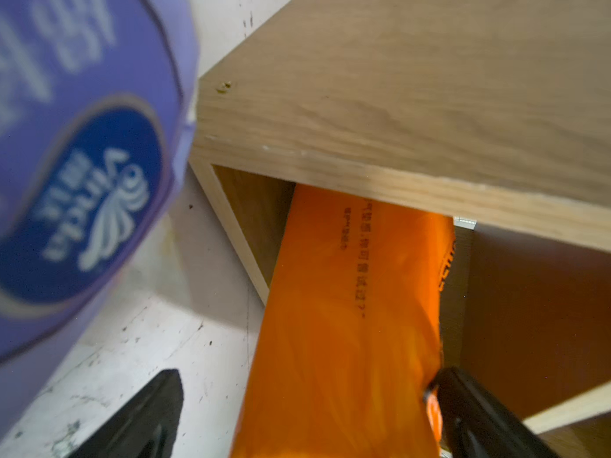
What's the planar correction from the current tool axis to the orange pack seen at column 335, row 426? Right: 0.7 centimetres, down: 0.1 centimetres.
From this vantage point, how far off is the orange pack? 8.5 centimetres.
